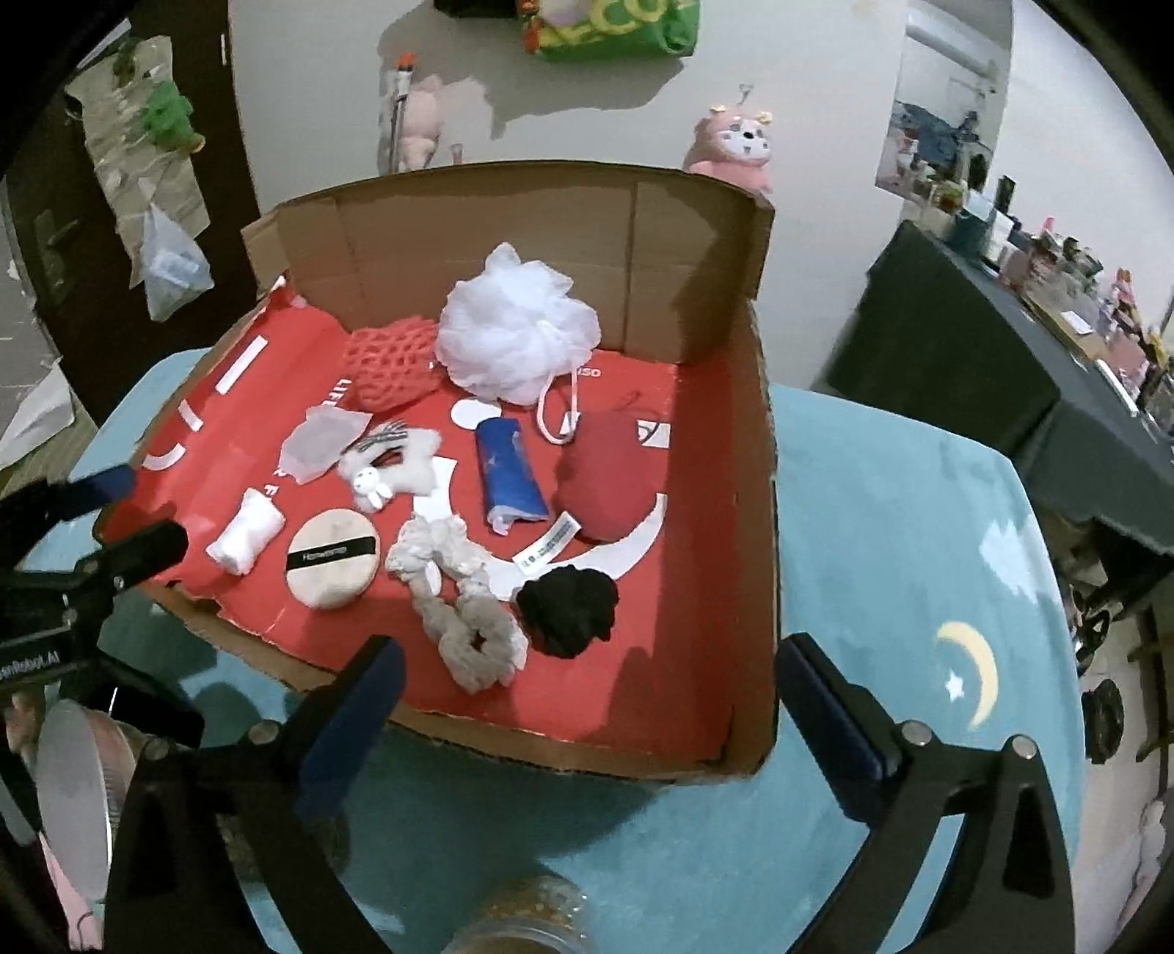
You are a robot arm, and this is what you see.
If you stuck a marker halfway between the black scrunchie located at (569, 602) and the pale tissue, which side of the marker would the black scrunchie located at (569, 602) be on, left or right?
(a) right
(b) left
(a) right
Ranking the objects by how close they appear to the image's bottom edge, closest first, does the beige scrunchie located at (463, 602) rank above the red knit ball?
(a) no
(b) yes
(b) yes
Which side of the fluffy white bunny clip, right or left as the camera sees it, would you poke so that it slides closer to the black scrunchie located at (569, 602)?
(a) left
(b) right
(a) left
If you swept your eyes down from the top edge of the picture, which of the red knit ball or the black scrunchie located at (569, 602) would you come to first?
(a) the black scrunchie
(b) the red knit ball
(b) the red knit ball
If one arm comes in from the left edge of the photo and another from the right, which arm is farther from the fluffy white bunny clip, right or left?
(a) right
(b) left
(a) right
